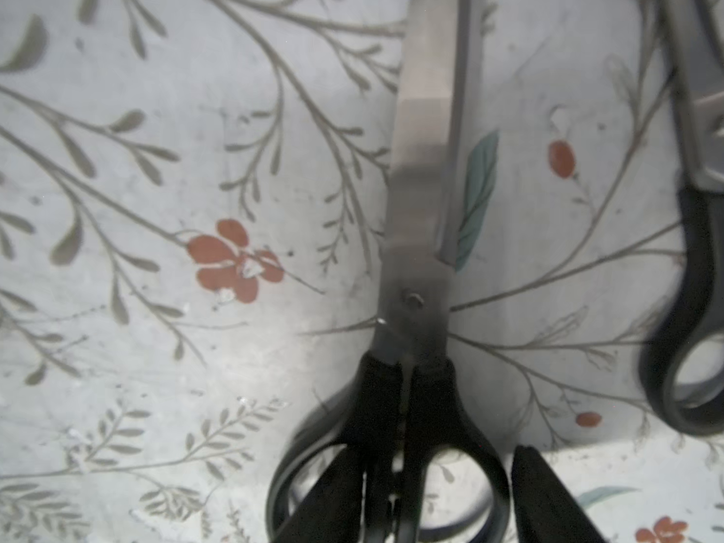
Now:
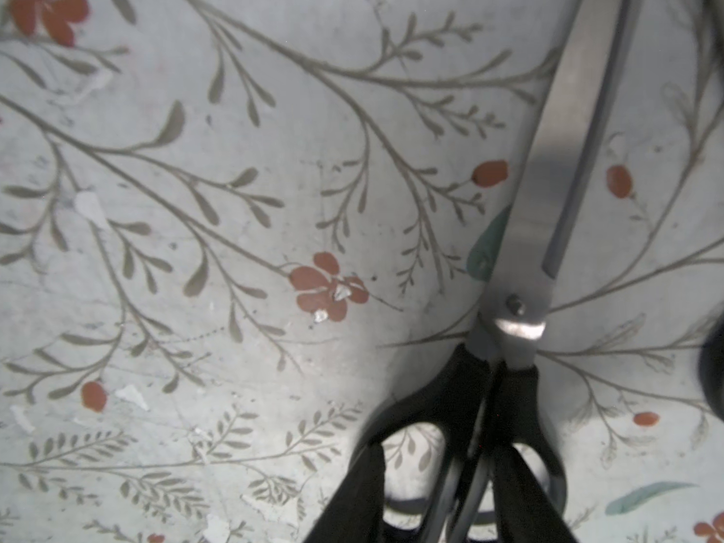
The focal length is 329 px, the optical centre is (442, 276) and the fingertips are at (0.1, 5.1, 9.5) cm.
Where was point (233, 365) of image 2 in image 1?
[118, 352]
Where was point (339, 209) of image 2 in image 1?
[247, 168]
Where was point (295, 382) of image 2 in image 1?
[197, 374]
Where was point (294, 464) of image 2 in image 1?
[197, 471]
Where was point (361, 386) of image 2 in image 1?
[277, 380]
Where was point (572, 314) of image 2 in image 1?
[513, 304]
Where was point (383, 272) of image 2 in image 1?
[301, 247]
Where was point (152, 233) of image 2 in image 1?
[6, 183]
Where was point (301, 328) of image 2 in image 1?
[203, 309]
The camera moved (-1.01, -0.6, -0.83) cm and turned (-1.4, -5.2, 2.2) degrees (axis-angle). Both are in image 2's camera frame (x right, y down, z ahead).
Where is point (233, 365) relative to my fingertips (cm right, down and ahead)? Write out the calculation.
Match in image 1: (118, 352)
Lens distortion: small
With the camera's turn undone = (118, 352) rotated by (1.4, 5.2, -2.2) degrees = (176, 349)
Shift in x = 176 - 233 = -57 px
Pixels from centre = 176 - 442 = -266 px
Depth = (focal length × move right - pixels from centre × move ahead) / shift = (329 × (-1.01) - (-266) × (-0.83)) / (-57) = (-332.29 - 220.78) / (-57) = -553.07 / (-57) = 9.7 cm
Right of the camera = (x - centre x) × depth / focal length = (233 - 442) × 9.7 / 329 = -6.2 cm
Down from the camera = (y - centre y) × depth / focal length = (365 - 276) × 9.7 / 329 = 2.6 cm
From the fingertips = (right, down, depth) - fingertips = (-6.2, 2.6, 9.7) - (0.1, 5.1, 9.5) = (-6.3, -2.5, 0.2) cm
Between the fingers? no
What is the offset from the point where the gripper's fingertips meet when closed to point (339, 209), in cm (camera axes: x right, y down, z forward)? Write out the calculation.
Match in image 1: (247, 168)
Lens distortion: small
With the camera's turn undone = (247, 168) rotated by (1.4, 5.2, -2.2) degrees = (280, 171)
Shift in x = 280 - 339 = -59 px
Pixels from centre = 280 - 442 = -162 px
Depth = (focal length × move right - pixels from centre × move ahead) / shift = (329 × (-1.01) - (-162) × (-0.83)) / (-59) = (-332.29 - 134.46) / (-59) = -466.75 / (-59) = 7.9 cm
Right of the camera = (x - centre x) × depth / focal length = (339 - 442) × 7.9 / 329 = -2.5 cm
Down from the camera = (y - centre y) × depth / focal length = (209 - 276) × 7.9 / 329 = -1.6 cm
From the fingertips = (right, down, depth) - fingertips = (-2.5, -1.6, 7.9) - (0.1, 5.1, 9.5) = (-2.6, -6.7, -1.6) cm
Between the fingers? no
